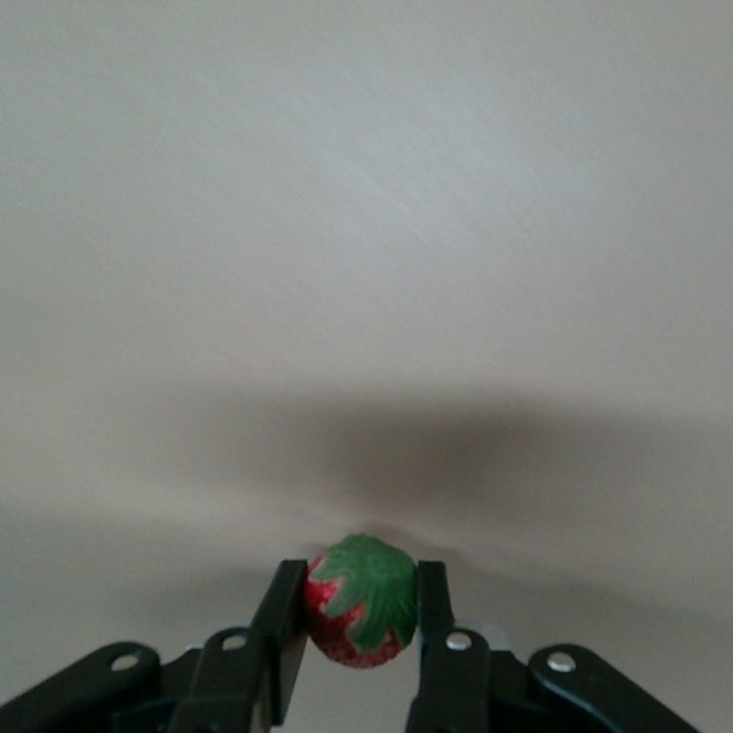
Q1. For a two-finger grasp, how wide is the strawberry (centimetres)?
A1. 2.6 cm

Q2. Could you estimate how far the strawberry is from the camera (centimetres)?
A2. 14.0 cm

